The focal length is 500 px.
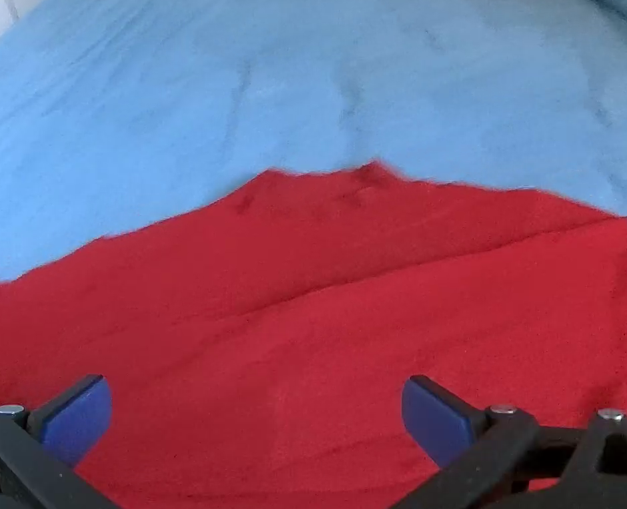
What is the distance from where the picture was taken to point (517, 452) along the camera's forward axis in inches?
3.02

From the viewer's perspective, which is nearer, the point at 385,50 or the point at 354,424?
the point at 354,424

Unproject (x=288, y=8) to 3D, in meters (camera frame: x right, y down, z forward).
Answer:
(-0.029, -0.370, 0.679)

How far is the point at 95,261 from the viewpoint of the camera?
1.064 feet

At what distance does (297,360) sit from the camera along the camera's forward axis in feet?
0.847

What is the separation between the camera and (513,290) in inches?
11.08

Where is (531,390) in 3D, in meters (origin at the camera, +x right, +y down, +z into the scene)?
(0.115, 0.068, 0.234)

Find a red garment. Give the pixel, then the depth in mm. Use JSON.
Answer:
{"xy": [313, 306], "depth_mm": 283}

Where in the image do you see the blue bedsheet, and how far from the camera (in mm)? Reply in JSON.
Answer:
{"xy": [246, 73], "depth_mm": 527}

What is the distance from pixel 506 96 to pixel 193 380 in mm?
399

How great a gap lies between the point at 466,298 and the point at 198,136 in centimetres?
28.2

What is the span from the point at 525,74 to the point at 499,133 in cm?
14.2

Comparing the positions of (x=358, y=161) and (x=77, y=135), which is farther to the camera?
(x=77, y=135)

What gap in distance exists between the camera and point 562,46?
542 millimetres

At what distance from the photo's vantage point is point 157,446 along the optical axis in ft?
0.733

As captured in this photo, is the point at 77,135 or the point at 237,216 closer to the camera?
the point at 237,216

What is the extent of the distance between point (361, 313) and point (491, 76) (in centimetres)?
34.8

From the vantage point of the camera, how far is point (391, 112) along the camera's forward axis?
443 mm

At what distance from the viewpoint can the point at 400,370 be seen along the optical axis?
25.0 centimetres
